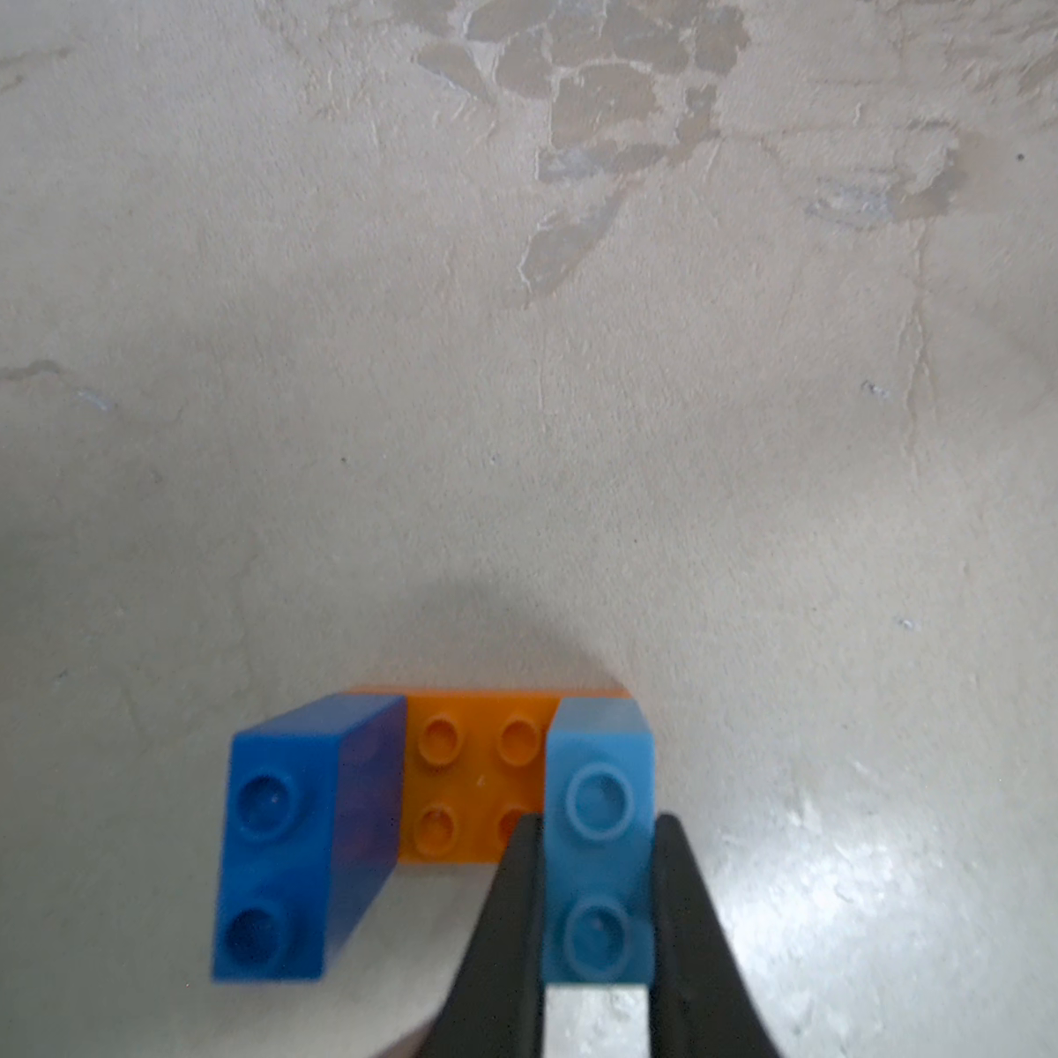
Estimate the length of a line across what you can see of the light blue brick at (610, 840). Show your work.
Real size ≈ 1.5 cm
Endpoints: (543, 840), (651, 841)
Apparent size = √((651 - 543)² + (841 - 840)²) = 108 px
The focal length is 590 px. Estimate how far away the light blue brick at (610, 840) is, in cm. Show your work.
Distance = focal length × real size / apparent size = 590 × 1.5 / 108 = 8.2 cm
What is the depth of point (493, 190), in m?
0.148
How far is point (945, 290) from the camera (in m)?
0.148
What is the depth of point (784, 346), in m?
0.144
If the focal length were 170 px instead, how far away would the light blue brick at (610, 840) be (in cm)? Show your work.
Distance = focal length × real size / apparent size = 170 × 1.5 / 108 = 2.4 cm
